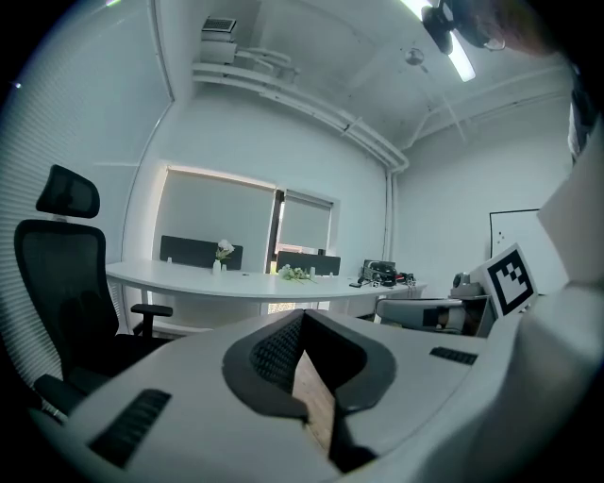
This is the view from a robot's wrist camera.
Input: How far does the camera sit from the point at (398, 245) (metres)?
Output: 2.22 metres.
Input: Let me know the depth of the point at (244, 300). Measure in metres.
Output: 0.77 metres.
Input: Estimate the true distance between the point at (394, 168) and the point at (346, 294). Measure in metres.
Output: 2.45 metres.
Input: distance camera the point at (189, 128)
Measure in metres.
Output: 1.05 metres.
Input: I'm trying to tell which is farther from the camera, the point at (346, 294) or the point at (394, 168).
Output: The point at (394, 168).
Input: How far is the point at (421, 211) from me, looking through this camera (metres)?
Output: 1.90 metres.
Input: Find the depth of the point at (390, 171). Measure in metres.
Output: 2.20 metres.
